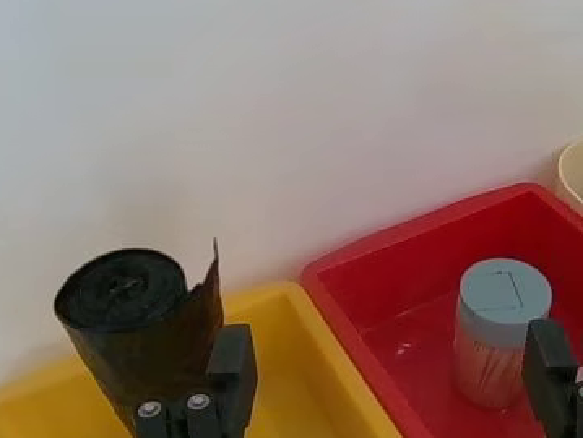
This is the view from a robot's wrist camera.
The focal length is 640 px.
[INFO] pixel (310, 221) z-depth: 392 mm
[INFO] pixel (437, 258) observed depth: 421 mm
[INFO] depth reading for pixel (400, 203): 412 mm
